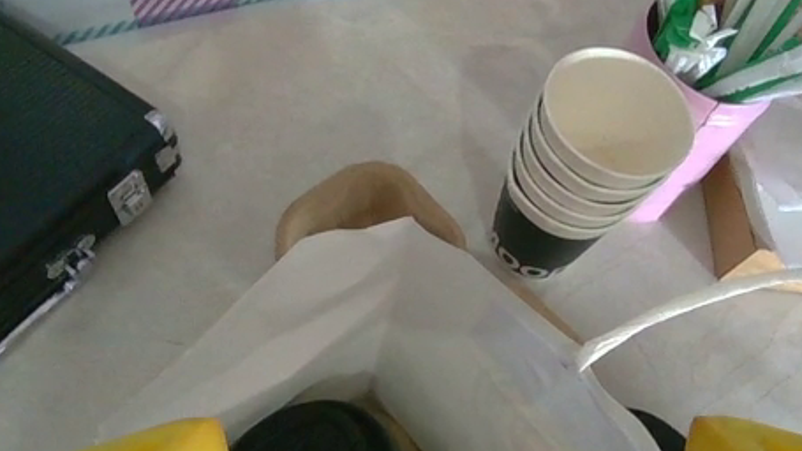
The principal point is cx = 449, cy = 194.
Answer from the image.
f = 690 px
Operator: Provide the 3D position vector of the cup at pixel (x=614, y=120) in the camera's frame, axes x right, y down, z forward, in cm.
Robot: 9.6, -4.3, 40.3
